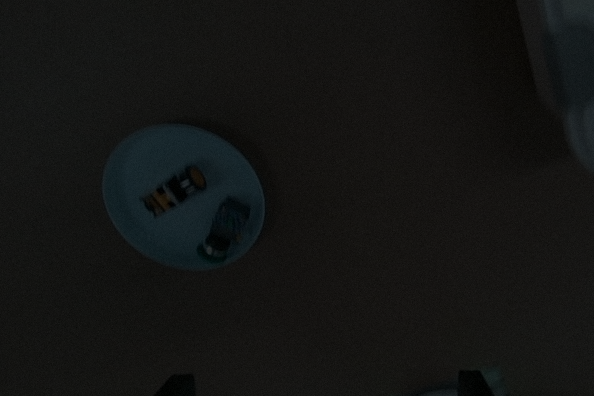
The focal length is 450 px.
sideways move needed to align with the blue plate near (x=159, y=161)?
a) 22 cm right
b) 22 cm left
b) 22 cm left
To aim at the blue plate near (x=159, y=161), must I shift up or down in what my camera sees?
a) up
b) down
a) up
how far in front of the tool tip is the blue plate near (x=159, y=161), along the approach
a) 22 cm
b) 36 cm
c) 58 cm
b) 36 cm
